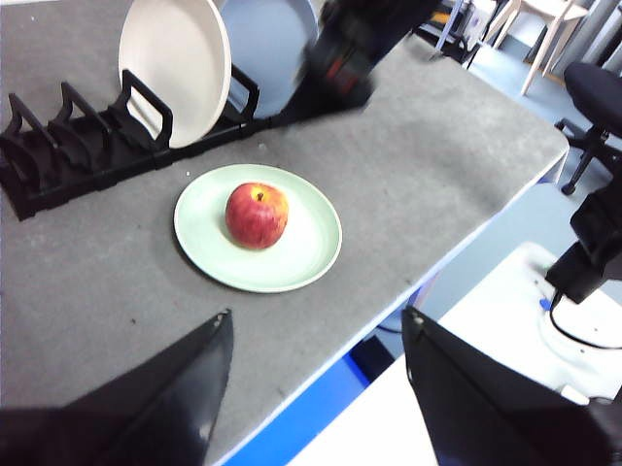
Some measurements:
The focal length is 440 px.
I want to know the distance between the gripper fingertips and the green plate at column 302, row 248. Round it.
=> 42 centimetres
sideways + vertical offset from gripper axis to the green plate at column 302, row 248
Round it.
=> 2 centimetres left, 14 centimetres down
